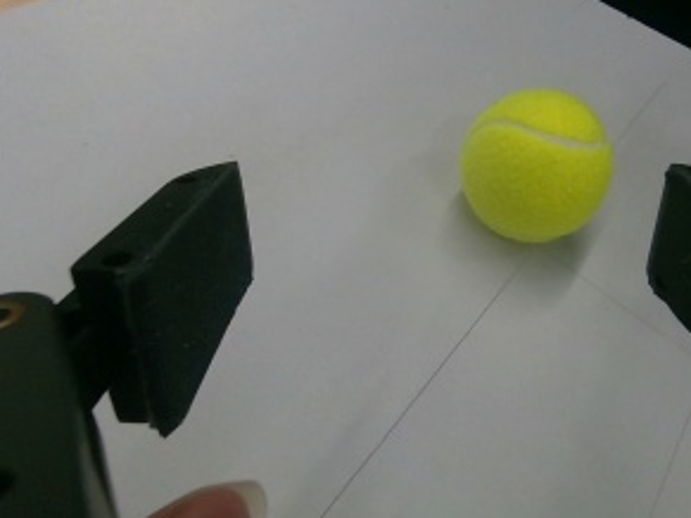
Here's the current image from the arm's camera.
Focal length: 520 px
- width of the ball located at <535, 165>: 6.1 cm
